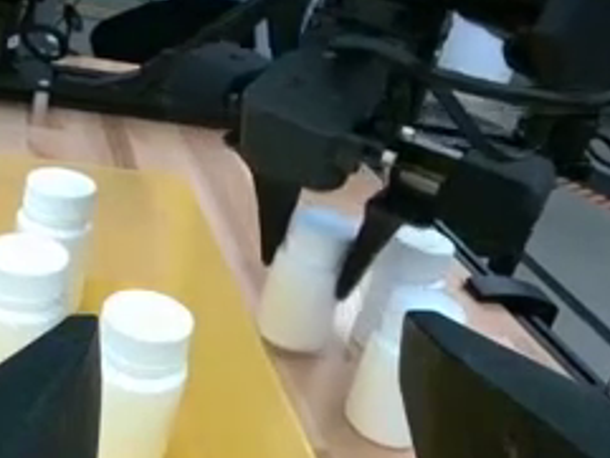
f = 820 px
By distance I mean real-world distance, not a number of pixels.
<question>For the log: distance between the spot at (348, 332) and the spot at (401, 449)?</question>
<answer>The distance from the spot at (348, 332) to the spot at (401, 449) is 9.9 cm.</answer>
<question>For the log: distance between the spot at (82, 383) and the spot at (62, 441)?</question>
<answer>The distance from the spot at (82, 383) to the spot at (62, 441) is 0.8 cm.</answer>
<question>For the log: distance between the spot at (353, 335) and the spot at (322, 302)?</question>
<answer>The distance from the spot at (353, 335) to the spot at (322, 302) is 5.5 cm.</answer>
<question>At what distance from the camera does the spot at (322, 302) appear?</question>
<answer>In camera coordinates, the spot at (322, 302) has a depth of 43.6 cm.</answer>
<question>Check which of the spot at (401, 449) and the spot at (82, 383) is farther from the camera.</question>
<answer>Of the spot at (401, 449) and the spot at (82, 383), the more distant from the viewpoint is the spot at (401, 449).</answer>
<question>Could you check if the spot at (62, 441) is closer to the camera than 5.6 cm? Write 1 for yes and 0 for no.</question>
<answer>0</answer>
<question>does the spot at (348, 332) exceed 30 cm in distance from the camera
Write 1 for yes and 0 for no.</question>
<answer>1</answer>
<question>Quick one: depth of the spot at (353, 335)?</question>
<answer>The distance between the lens and the spot at (353, 335) is 48.3 cm.</answer>
